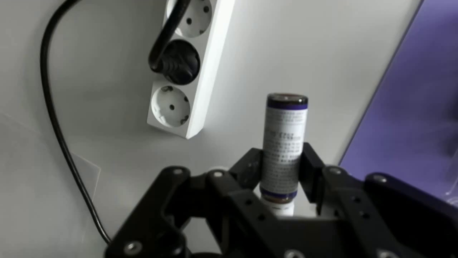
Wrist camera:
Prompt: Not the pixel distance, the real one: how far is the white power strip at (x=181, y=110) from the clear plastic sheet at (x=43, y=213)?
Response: 311 mm.

